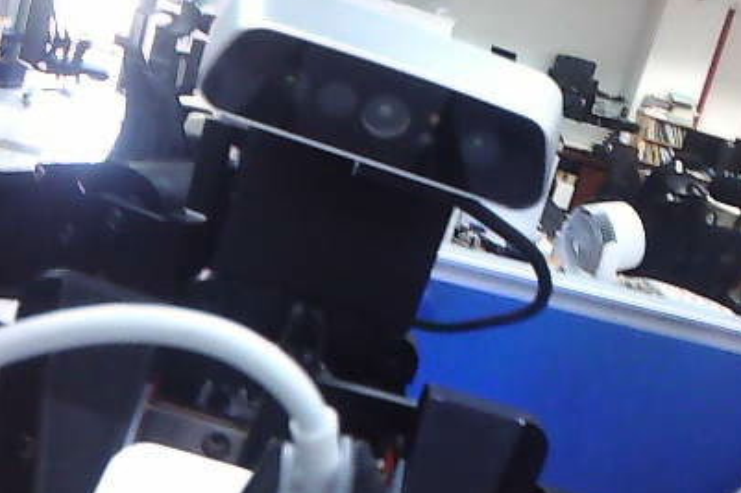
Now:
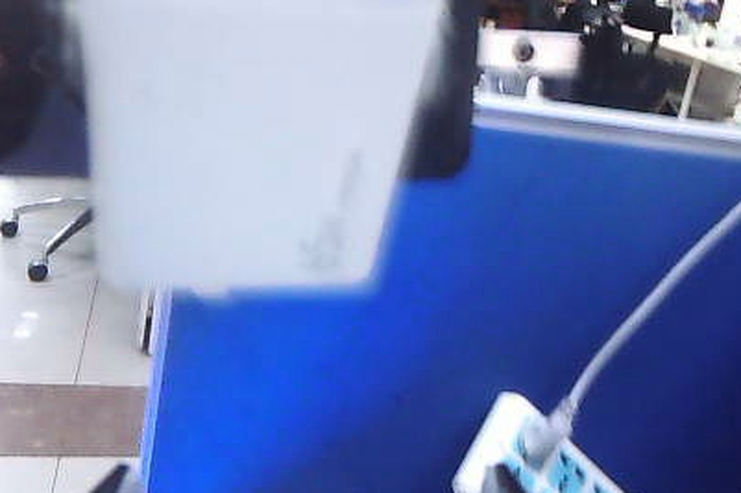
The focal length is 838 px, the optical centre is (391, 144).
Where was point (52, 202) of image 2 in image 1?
hidden
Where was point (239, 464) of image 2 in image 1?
out of view
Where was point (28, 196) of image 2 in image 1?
hidden
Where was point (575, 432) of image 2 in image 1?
out of view
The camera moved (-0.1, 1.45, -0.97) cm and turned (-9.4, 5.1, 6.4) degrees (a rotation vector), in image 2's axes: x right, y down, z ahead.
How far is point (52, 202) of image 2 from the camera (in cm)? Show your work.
In image 1: hidden, so can't triangulate
Estimated depth ≈ 337.0 cm
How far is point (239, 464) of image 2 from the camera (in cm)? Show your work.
In image 1: out of view, so can't triangulate
Estimated depth ≈ 70.3 cm
